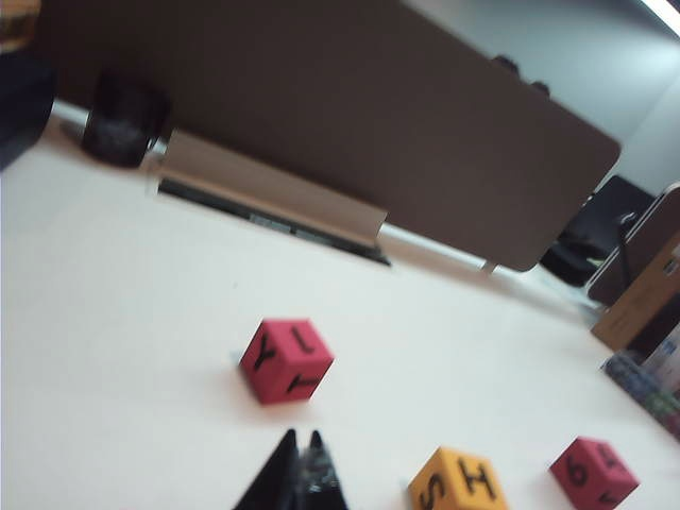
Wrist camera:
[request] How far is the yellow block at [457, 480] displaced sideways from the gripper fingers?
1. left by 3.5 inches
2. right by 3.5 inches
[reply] 2.
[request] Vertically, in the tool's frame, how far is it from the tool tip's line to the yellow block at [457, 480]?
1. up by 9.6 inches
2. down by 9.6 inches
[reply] 2.
